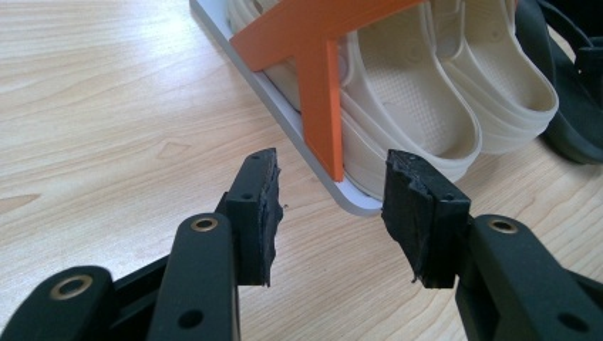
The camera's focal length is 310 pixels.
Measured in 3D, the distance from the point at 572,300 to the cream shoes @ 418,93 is 7.7 inches.
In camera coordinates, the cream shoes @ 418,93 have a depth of 8.9 inches.
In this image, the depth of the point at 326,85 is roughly 7.0 inches.
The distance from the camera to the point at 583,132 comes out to 12.0 inches.
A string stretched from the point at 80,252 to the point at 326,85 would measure 6.2 inches.
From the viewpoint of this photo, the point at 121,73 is 8.6 inches away.
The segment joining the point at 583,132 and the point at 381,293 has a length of 11.1 inches.
